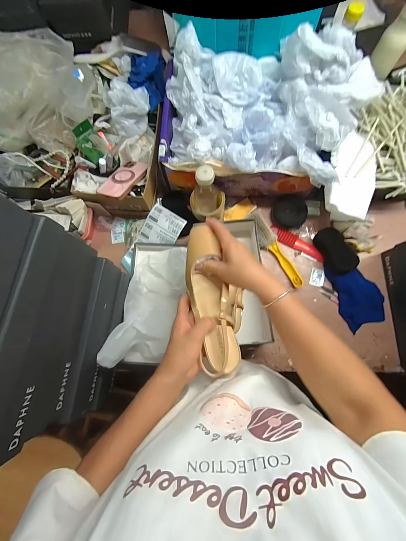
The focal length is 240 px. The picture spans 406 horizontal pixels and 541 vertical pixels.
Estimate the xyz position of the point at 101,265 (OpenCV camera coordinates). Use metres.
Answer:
(-0.198, -0.010, 0.466)

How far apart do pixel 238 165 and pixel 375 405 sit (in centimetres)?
46.2

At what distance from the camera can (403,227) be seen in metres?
0.73

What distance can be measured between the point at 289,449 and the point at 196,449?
0.286ft

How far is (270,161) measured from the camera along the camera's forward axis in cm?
58.9

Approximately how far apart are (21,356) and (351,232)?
727 millimetres

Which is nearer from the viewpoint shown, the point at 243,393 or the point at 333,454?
the point at 333,454

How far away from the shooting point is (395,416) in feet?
0.87

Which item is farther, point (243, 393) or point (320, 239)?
point (320, 239)

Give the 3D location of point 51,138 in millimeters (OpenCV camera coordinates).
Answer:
(-371, -324, 585)

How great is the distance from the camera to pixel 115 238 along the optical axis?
0.67 metres

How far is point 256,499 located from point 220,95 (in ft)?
2.28

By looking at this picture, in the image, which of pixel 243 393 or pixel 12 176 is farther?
pixel 12 176

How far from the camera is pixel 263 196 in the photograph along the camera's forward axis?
65.8cm

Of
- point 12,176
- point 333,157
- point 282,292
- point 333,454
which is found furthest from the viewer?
point 12,176

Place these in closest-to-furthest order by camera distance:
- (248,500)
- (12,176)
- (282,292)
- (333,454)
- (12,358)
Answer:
1. (248,500)
2. (333,454)
3. (12,358)
4. (282,292)
5. (12,176)

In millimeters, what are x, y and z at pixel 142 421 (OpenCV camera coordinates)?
(-79, 198, 311)

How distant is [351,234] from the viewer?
628mm

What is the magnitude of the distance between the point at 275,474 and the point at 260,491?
0.02 m

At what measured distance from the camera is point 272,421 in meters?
0.25

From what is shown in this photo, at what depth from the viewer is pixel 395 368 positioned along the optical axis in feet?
1.91

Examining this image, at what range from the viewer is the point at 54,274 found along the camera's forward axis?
313 millimetres

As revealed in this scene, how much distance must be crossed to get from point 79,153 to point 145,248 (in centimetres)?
29.1
